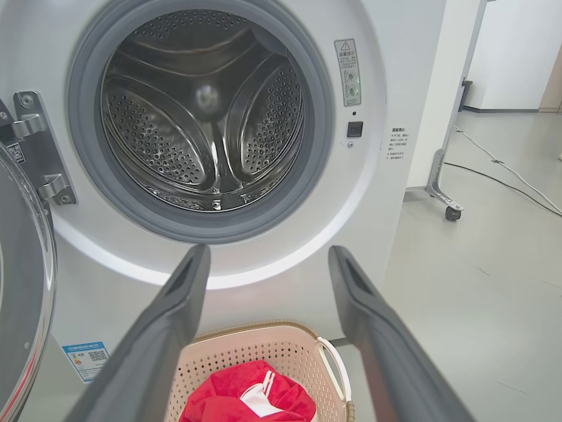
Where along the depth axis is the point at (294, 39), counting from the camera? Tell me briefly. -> The point at (294, 39) sits about 0.338 m away.
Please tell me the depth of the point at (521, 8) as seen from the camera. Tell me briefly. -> Approximately 2.665 m.
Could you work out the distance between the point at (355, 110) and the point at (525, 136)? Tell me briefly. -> Just about 2.628 m.
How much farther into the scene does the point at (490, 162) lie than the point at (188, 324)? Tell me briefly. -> Around 1.674 m deeper.
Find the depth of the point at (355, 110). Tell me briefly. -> The point at (355, 110) sits about 0.400 m away.
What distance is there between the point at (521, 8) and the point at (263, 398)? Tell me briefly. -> The distance is about 3.832 m.
